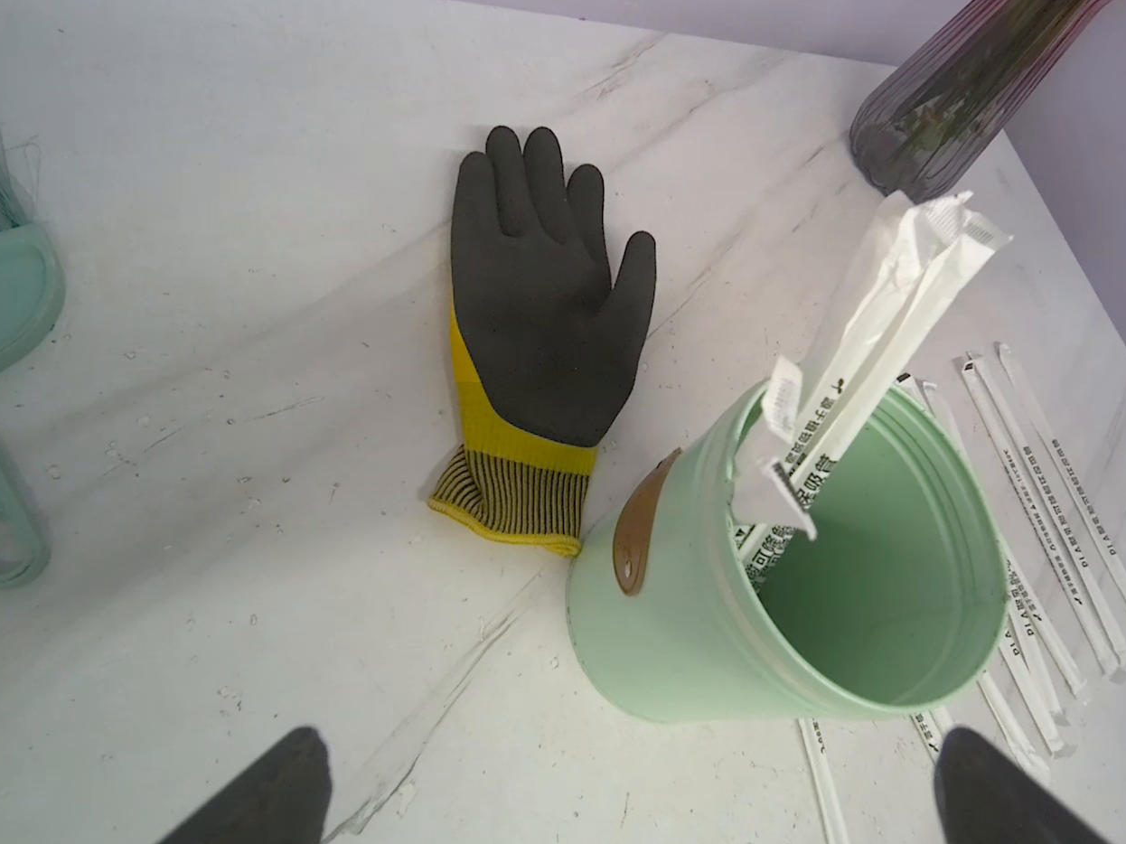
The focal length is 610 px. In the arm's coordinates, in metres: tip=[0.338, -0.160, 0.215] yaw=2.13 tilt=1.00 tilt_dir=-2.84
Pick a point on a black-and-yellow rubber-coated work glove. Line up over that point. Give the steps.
Black-and-yellow rubber-coated work glove: pixel (548, 332)
Going straight down, the gripper lands at: (465, 761)
Offset right in the picture ≈ 0.016 m
Offset up in the picture ≈ 0.193 m
Picture right, in the arm's axes = (cos(yaw), sin(yaw)) = (cos(2.13), sin(2.13)) = (-0.531, 0.848)
Picture up, in the arm's axes = (-sin(yaw), cos(yaw)) = (-0.848, -0.531)
Move = offset right × picture right + offset up × picture up = 0.016 × (-0.531, 0.848) + 0.193 × (-0.848, -0.531) = (-0.172, -0.089) m
Target = tip + move = (0.338, -0.160) + (-0.172, -0.089) = (0.166, -0.249) m
Distance to move = √((-0.172)² + (-0.089)²) = 0.194 m
Lined up already (within 0.02 m)? 0.194 ≥ 0.02, so no
